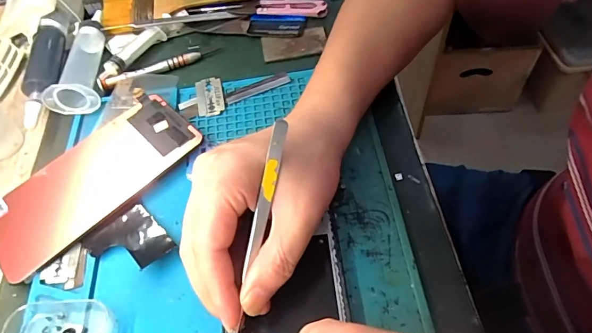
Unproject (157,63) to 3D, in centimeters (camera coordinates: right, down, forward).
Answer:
(-12.5, -9.3, 37.1)

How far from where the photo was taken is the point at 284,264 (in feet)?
0.716

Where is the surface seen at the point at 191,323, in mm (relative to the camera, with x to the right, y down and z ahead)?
(-64, 96, 250)

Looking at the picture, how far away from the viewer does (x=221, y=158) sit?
218 millimetres

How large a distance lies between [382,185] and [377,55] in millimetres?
94

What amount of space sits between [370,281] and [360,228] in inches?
1.42

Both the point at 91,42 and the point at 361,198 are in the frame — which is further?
the point at 91,42

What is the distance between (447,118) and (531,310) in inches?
35.60

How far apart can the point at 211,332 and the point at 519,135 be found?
3.631 ft

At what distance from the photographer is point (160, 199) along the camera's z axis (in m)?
0.301

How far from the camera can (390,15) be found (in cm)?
30.5

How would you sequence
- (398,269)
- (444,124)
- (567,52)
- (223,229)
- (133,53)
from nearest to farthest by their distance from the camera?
1. (223,229)
2. (398,269)
3. (133,53)
4. (567,52)
5. (444,124)

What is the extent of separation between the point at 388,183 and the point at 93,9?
0.351m

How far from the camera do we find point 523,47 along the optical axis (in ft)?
3.439

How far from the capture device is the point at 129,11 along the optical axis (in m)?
0.416

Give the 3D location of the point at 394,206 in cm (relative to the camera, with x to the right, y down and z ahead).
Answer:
(6.7, 2.7, 28.2)

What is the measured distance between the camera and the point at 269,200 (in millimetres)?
223

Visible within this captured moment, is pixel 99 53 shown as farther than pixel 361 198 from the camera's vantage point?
Yes

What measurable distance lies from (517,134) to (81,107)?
110.2 cm

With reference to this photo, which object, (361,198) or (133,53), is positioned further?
(133,53)

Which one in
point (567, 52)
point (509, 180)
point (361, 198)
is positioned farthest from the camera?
point (567, 52)

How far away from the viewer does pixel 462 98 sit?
3.864 ft

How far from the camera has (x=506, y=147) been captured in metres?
1.110
